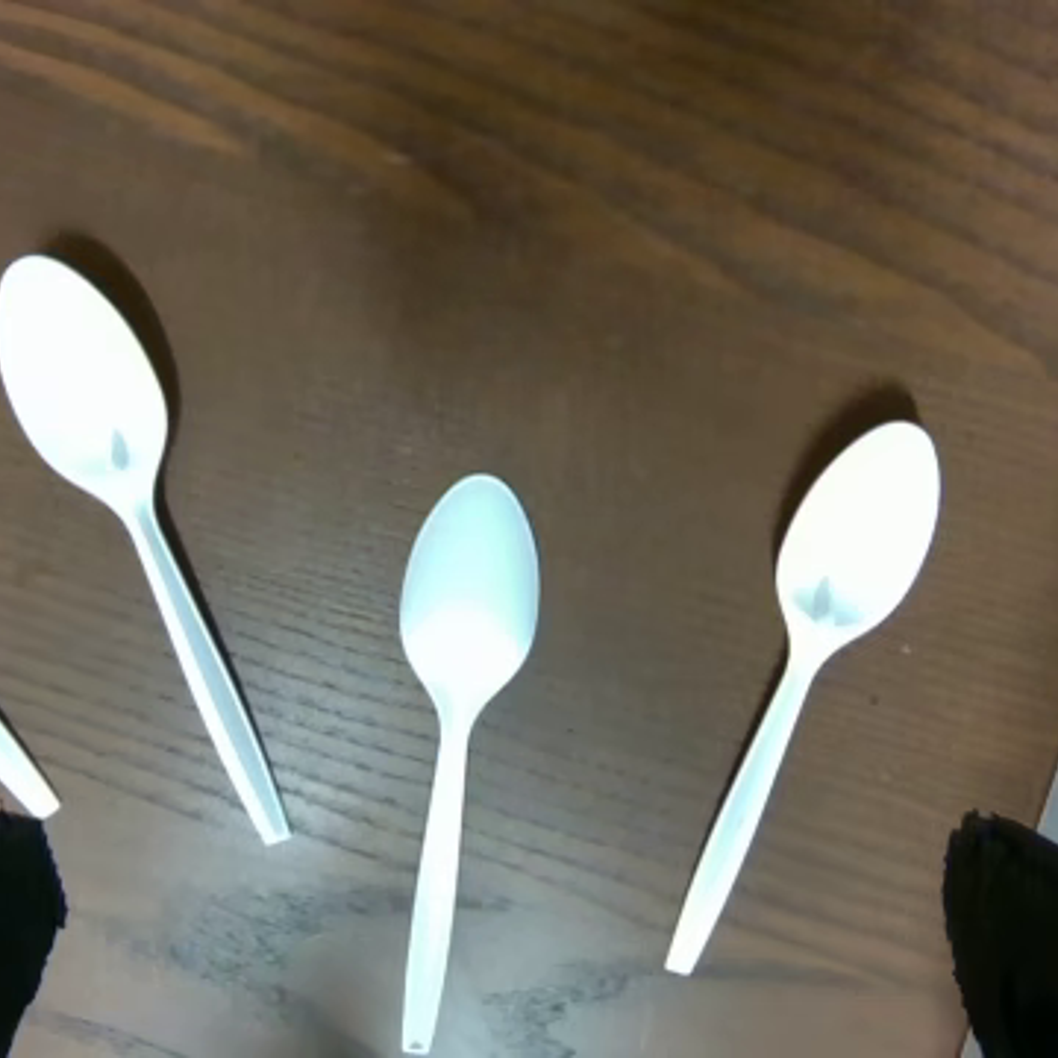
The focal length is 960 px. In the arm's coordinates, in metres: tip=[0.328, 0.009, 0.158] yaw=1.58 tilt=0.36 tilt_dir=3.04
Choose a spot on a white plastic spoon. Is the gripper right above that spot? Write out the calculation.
White plastic spoon: pixel (471, 577)
Where the gripper would land: (460, 595)
Error right in the picture ≈ 0.003 m
Error up in the picture ≈ 0.005 m
Picture right, in the arm's axes = (cos(yaw), sin(yaw)) = (cos(1.58), sin(1.58)) = (-0.009, 1.000)
Picture up, in the arm's axes = (-sin(yaw), cos(yaw)) = (-1.000, -0.009)
Move = error right × picture right + error up × picture up = 0.003 × (-0.009, 1.000) + 0.005 × (-1.000, -0.009) = (-0.005, 0.003) m
New position = tip + move = (0.328, 0.009) + (-0.005, 0.003) = (0.323, 0.012) m
Distance to move = √((-0.005)² + 0.003²) = 0.006 m
Lined up (within 0.02 m)? 0.006 < 0.02, so yes
